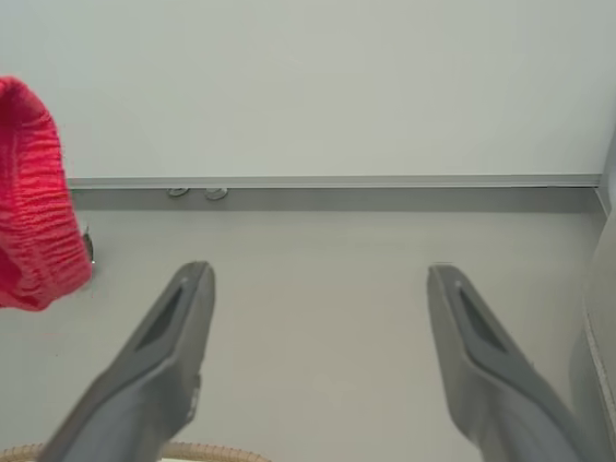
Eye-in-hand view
Compute the norm of the vector from the spot at pixel x=4, y=139 to the spot at pixel x=274, y=56. Give it in inches. Just the number. 20.9
For my depth test, please say which of the spot at pixel x=489, y=66 and the spot at pixel x=4, y=139 is the farther object. spot at pixel x=489, y=66
Distance, the spot at pixel x=419, y=56 to the spot at pixel x=44, y=226? Give it in inches. Just the number. 21.7
Let me know the depth of the spot at pixel x=274, y=56. Give it in inches. Just the number. 25.9
Estimate, in the real 3D scene, the distance from the spot at pixel x=489, y=66 to the spot at pixel x=355, y=110. Give it in inches. Just the number. 6.6
What depth does the camera see the spot at pixel x=419, y=56 at? Give it in inches. Just the number. 24.9
